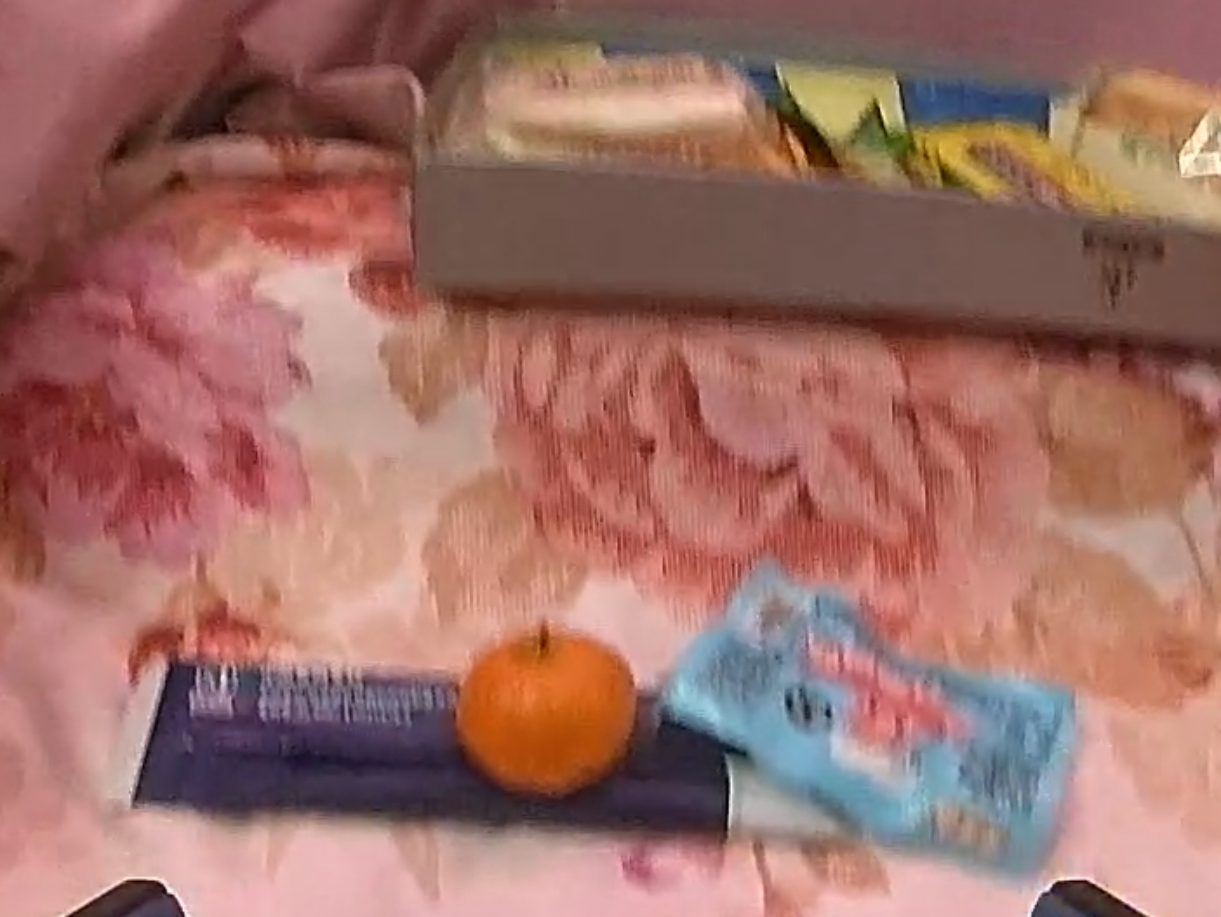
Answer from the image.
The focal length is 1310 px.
(1) Distance of the blue packet at pixel (936, 759) from the lens (inches)? Round it. Don't use digits.
Solution: Eleven inches.
(2) Please estimate the real-world length of the blue packet at pixel (936, 759), taking its longest visible dimension. In inches, please. Round it. Don't use digits.
Solution: Four inches.
